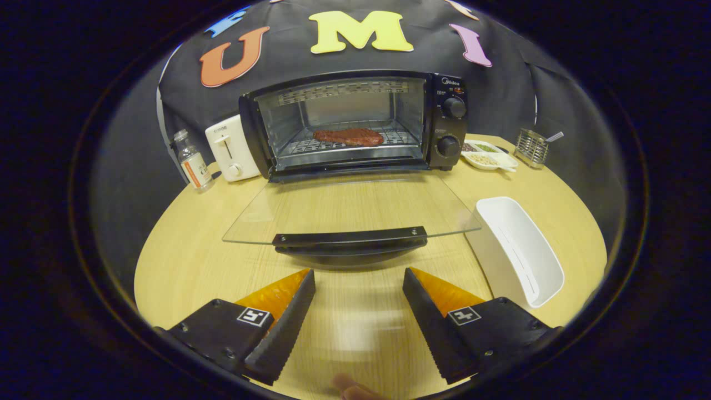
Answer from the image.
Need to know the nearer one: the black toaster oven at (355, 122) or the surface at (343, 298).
the surface at (343, 298)
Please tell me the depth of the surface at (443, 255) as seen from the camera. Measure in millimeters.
177 mm
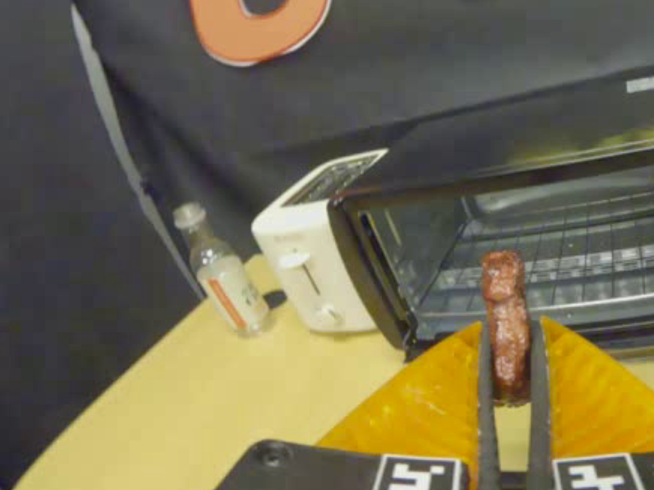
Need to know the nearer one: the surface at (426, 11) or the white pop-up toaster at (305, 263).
the white pop-up toaster at (305, 263)
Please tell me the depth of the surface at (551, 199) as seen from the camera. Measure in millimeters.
502 mm
